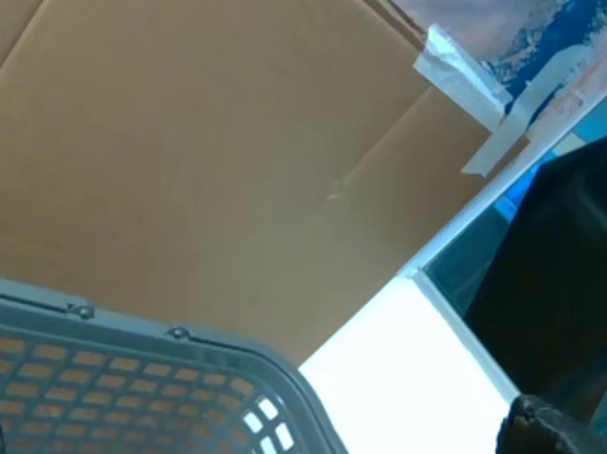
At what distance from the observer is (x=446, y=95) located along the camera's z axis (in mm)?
664

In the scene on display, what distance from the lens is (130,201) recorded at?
56.6 cm

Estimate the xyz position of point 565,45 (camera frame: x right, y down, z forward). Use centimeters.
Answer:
(29.4, -20.6, 70.6)

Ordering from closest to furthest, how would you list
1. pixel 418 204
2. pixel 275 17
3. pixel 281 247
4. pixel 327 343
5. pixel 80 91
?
1. pixel 80 91
2. pixel 275 17
3. pixel 281 247
4. pixel 418 204
5. pixel 327 343

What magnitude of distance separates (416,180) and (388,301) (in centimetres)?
21.2

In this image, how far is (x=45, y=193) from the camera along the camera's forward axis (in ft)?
1.694

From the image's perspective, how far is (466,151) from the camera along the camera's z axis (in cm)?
74.8

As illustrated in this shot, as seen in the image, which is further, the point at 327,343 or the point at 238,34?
the point at 327,343

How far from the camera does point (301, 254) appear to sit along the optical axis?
0.742 metres

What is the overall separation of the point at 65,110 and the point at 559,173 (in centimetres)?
63.2

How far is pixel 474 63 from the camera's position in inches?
25.96

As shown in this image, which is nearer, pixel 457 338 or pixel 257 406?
pixel 257 406

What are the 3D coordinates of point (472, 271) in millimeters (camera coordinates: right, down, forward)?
(227, 60, 848)

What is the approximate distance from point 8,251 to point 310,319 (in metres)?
0.436

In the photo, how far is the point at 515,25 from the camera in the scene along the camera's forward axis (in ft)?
2.126

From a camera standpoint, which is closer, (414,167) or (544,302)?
(414,167)

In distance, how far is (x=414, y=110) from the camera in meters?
0.658

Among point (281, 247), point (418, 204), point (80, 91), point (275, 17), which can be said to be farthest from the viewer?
point (418, 204)

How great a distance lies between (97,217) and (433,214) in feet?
1.447

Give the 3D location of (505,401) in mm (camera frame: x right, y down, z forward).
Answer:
(243, 212, 759)

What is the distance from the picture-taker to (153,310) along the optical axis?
0.689m

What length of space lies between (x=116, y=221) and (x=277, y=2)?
0.832 ft

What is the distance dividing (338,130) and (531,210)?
34.0 centimetres
